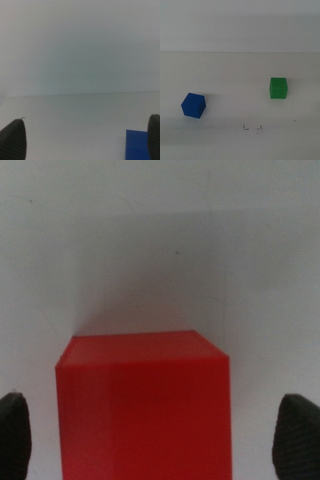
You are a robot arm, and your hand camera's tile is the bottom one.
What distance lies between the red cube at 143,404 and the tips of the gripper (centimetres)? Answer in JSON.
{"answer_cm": 0.9}
